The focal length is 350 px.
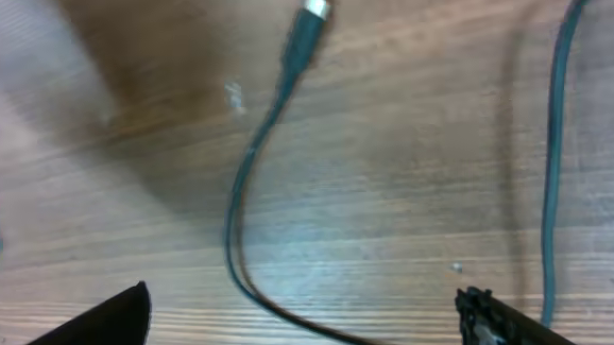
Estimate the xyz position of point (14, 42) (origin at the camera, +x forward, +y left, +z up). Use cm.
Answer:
(19.5, 16.6, 7.4)

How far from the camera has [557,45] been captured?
0.402ft

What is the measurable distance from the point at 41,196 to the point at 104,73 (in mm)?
116

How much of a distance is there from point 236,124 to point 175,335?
0.175 metres

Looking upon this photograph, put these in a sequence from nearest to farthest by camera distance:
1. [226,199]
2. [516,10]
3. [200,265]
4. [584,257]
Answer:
[516,10], [584,257], [226,199], [200,265]

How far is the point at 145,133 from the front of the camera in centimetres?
19.0

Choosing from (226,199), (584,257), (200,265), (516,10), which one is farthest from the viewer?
(200,265)

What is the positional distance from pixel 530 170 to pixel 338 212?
3.35 inches

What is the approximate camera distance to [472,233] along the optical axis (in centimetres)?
15.7

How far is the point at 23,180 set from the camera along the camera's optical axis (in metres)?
0.235

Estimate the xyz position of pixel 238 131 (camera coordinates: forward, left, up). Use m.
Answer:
(0.172, 0.034, 0.021)

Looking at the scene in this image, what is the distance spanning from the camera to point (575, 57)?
0.402 ft

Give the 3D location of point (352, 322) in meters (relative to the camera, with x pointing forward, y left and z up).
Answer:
(0.197, -0.026, -0.086)

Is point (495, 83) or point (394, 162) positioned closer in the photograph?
point (495, 83)

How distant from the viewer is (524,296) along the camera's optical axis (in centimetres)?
16.1

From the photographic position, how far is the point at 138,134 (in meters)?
0.191

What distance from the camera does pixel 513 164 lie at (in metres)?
0.141

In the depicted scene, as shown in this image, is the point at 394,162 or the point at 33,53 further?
the point at 33,53

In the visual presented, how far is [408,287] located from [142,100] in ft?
0.559

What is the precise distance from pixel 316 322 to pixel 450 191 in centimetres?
11.3

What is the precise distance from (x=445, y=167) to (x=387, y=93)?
0.041m

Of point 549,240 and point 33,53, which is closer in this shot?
point 549,240

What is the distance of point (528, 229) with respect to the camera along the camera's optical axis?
5.87 inches
